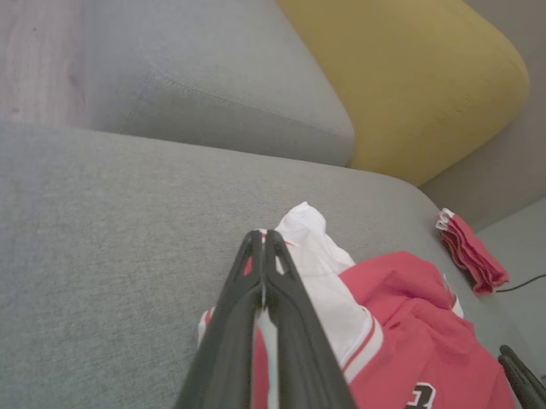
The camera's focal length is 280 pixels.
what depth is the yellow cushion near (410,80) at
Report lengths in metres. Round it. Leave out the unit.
0.68
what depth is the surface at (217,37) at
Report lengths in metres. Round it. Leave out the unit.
0.50
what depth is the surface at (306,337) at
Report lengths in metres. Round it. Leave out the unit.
0.06
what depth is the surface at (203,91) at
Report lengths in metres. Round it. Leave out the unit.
0.43
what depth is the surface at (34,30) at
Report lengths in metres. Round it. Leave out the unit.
0.74
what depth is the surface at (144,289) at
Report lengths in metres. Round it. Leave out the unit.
0.17
